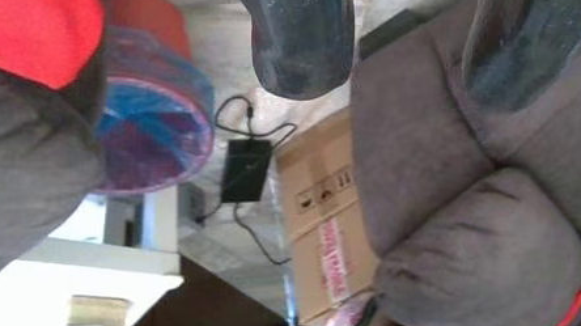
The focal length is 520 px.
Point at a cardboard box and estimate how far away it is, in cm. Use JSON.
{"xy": [334, 261], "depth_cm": 103.0}
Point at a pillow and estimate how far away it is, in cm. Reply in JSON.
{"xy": [495, 270], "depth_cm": 69.3}
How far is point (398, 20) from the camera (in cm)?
102.1
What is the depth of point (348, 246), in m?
1.025
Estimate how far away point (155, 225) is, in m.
0.973
